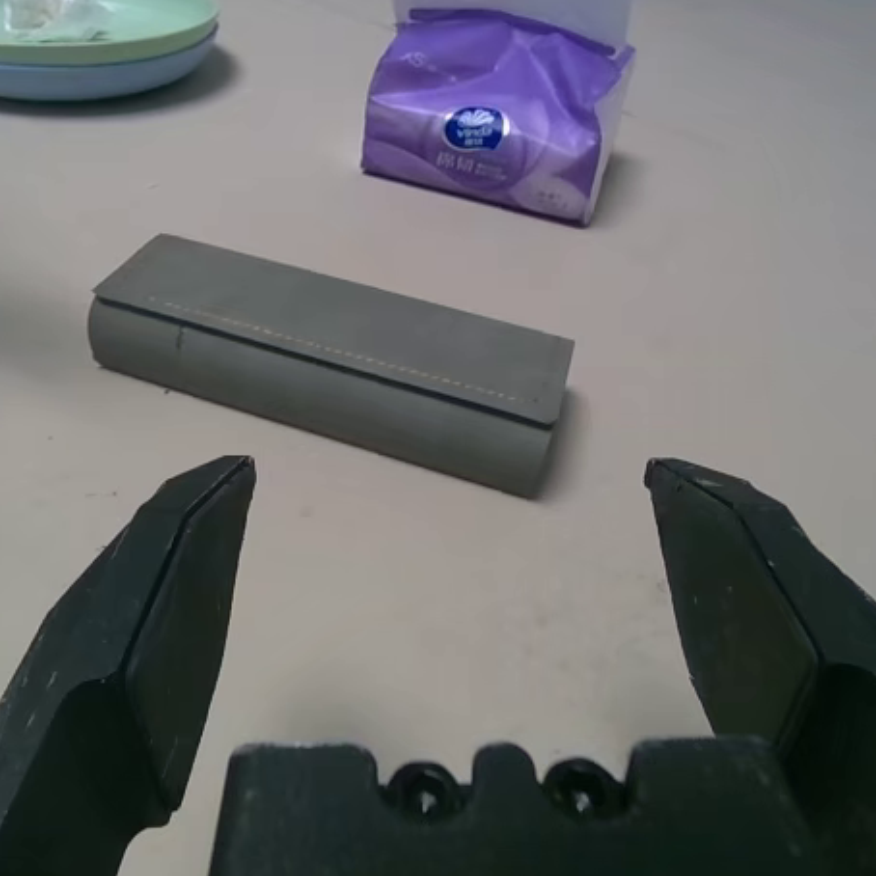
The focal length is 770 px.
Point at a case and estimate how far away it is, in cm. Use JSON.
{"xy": [328, 357], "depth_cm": 22.8}
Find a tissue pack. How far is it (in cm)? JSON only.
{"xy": [496, 132], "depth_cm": 34.9}
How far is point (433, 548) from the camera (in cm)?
21.0
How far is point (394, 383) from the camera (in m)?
0.226
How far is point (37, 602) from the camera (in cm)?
18.3
